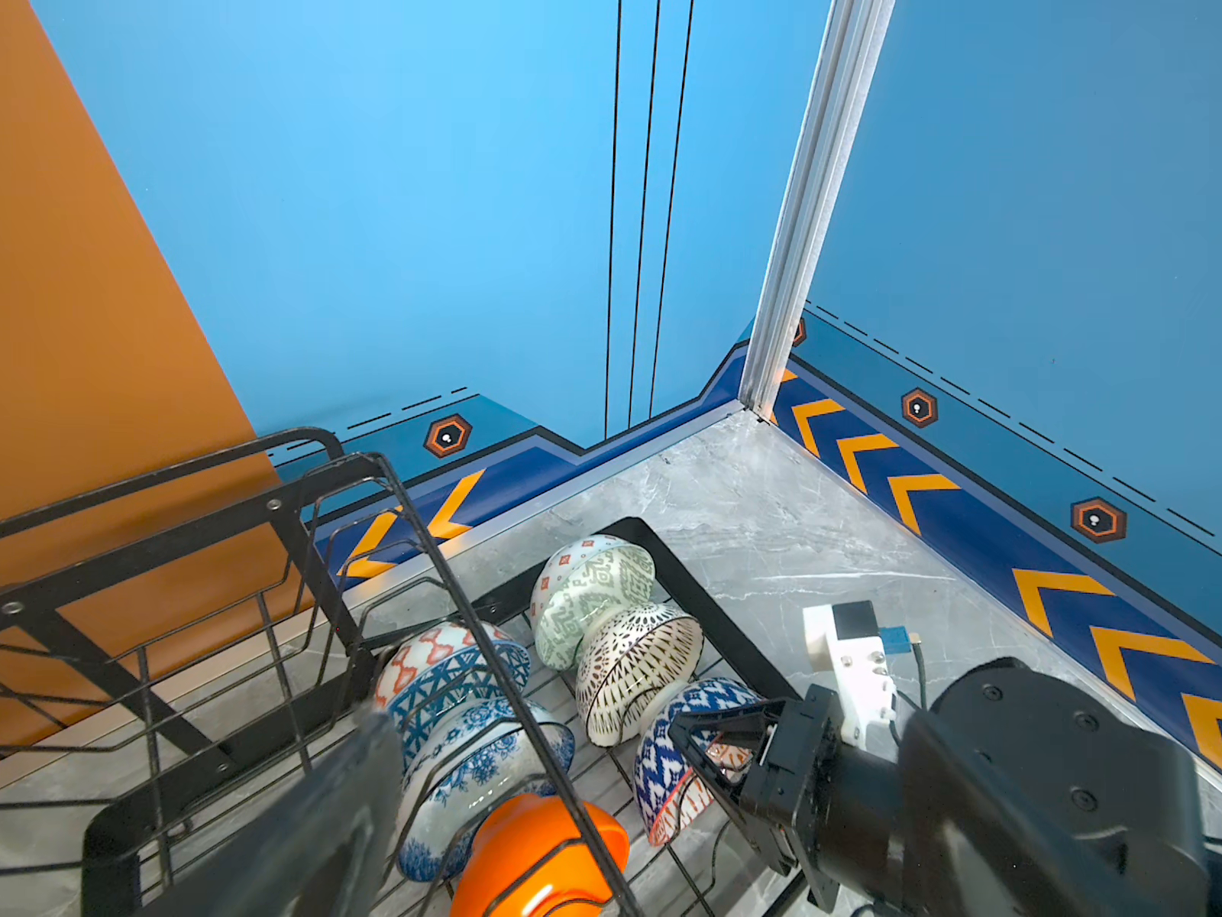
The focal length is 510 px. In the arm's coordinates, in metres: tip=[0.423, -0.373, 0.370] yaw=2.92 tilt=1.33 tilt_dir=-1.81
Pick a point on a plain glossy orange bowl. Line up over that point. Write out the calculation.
Plain glossy orange bowl: pixel (531, 873)
Where the gripper would land: (613, 892)
Offset right in the image ≈ -0.037 m
Offset up in the image ≈ 0.034 m
Image right, in the arm's axes = (cos(yaw), sin(yaw)) = (cos(2.92), sin(2.92)) = (-0.976, 0.220)
Image up, in the arm's axes = (-sin(yaw), cos(yaw)) = (-0.220, -0.976)
Move = offset right × image right + offset up × image up = -0.037 × (-0.976, 0.220) + 0.034 × (-0.220, -0.976) = (0.029, -0.041) m
Goal = tip + move = (0.423, -0.373) + (0.029, -0.041) = (0.452, -0.414) m
Distance to move = √(0.029² + (-0.041)²) = 0.050 m
Lined up before moving (within 0.02 m)? 0.050 ≥ 0.02, so no
